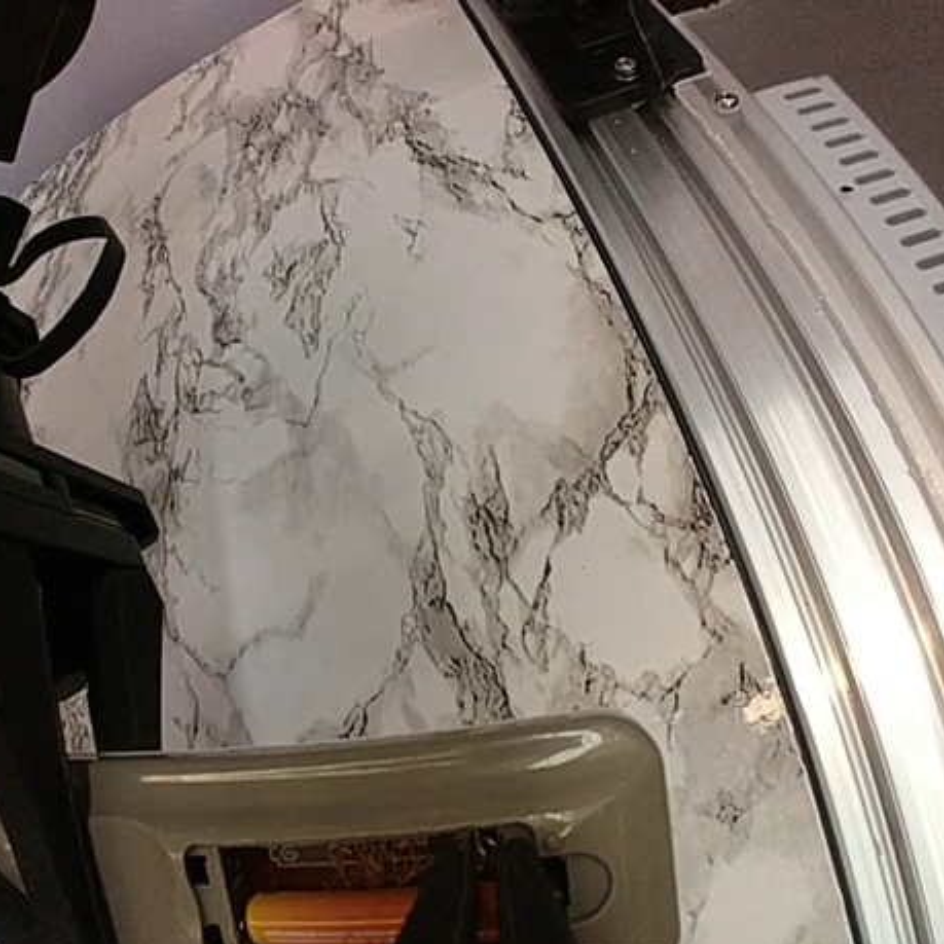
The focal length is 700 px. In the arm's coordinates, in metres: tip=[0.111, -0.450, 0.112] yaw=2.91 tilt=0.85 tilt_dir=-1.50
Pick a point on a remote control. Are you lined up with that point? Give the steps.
Remote control: at (387, 794)
Where the gripper would land, going straight down: (486, 868)
Error right in the image ≈ -0.014 m
Error up in the image ≈ 0.011 m
Image right, in the arm's axes = (cos(yaw), sin(yaw)) = (cos(2.91), sin(2.91)) = (-0.973, 0.230)
Image up, in the arm's axes = (-sin(yaw), cos(yaw)) = (-0.230, -0.973)
Move = error right × image right + error up × image up = -0.014 × (-0.973, 0.230) + 0.011 × (-0.230, -0.973) = (0.011, -0.014) m
Target = tip + move = (0.111, -0.450) + (0.011, -0.014) = (0.122, -0.464) m
Length of the move = √(0.011² + (-0.014)²) = 0.018 m
Lined up (within 0.02 m)? 0.018 < 0.02, so yes
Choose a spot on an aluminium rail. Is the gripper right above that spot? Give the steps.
Aluminium rail: at (838, 537)
Where the gripper would land, going straight down: (486, 868)
Error right in the image ≈ 0.075 m
Error up in the image ≈ 0.073 m
Image right, in the arm's axes = (cos(yaw), sin(yaw)) = (cos(2.91), sin(2.91)) = (-0.973, 0.230)
Image up, in the arm's axes = (-sin(yaw), cos(yaw)) = (-0.230, -0.973)
Move = error right × image right + error up × image up = 0.075 × (-0.973, 0.230) + 0.073 × (-0.230, -0.973) = (-0.090, -0.054) m
Target = tip + move = (0.111, -0.450) + (-0.090, -0.054) = (0.021, -0.504) m
Length of the move = √((-0.090)² + (-0.054)²) = 0.105 m
Lined up (within 0.02 m)? 0.105 ≥ 0.02, so no
